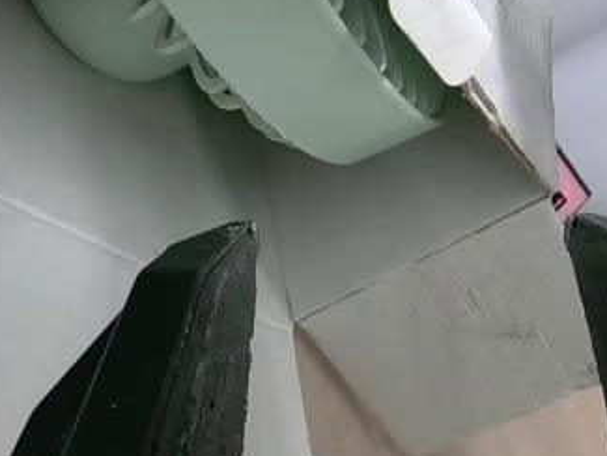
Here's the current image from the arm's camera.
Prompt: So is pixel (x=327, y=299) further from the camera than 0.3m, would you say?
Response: No

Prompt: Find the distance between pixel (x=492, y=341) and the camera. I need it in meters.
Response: Roughly 0.214m

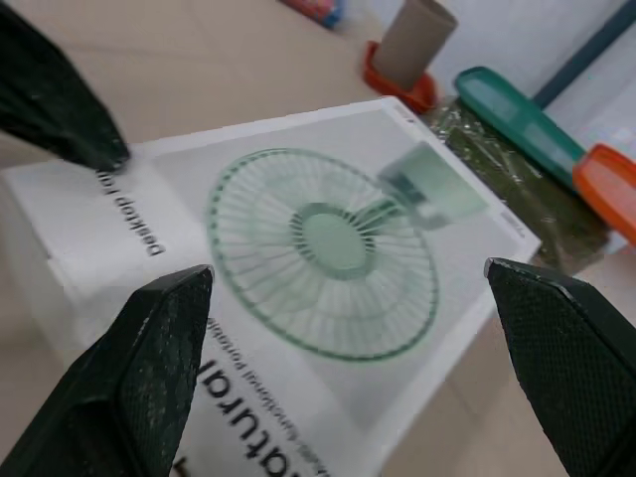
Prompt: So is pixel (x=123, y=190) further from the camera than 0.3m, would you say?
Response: No

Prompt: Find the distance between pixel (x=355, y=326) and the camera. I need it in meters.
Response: Roughly 0.149m

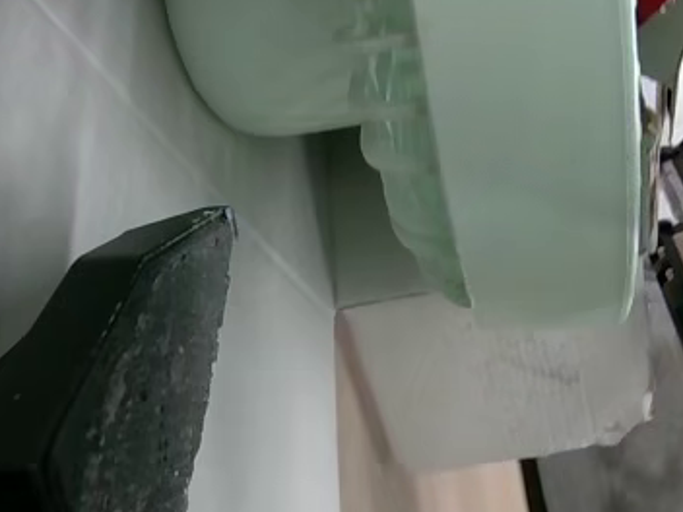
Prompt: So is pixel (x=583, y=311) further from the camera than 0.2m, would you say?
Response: No

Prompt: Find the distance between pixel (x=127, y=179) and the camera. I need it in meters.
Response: Roughly 0.116m

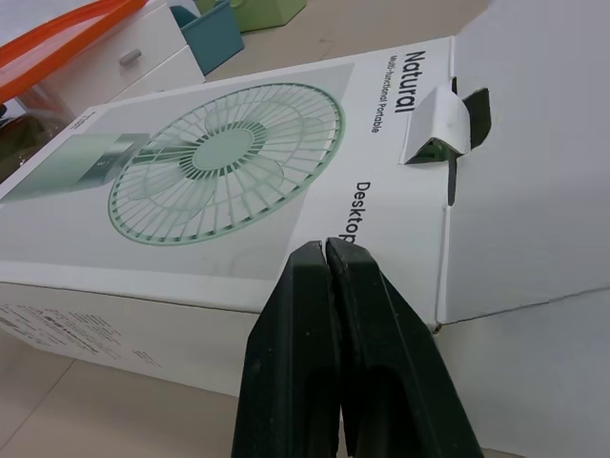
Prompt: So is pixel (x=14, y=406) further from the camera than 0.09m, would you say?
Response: Yes

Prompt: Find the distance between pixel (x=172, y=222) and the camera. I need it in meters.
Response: Roughly 0.139m

